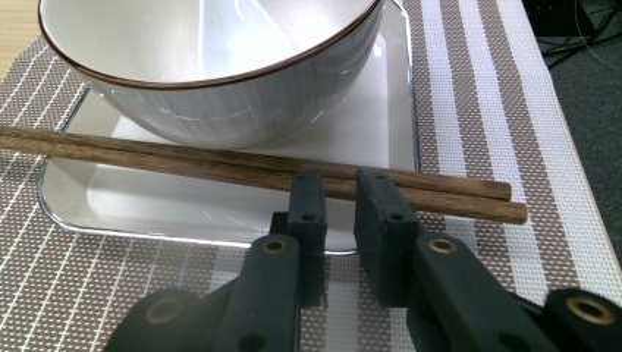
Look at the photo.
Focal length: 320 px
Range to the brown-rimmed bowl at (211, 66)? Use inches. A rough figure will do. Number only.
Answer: 5
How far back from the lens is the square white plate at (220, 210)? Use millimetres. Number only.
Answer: 135
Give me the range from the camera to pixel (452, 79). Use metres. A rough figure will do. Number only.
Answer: 0.16
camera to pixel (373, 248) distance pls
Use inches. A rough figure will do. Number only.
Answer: 3
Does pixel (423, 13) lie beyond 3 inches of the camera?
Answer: yes
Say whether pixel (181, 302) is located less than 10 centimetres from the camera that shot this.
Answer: yes
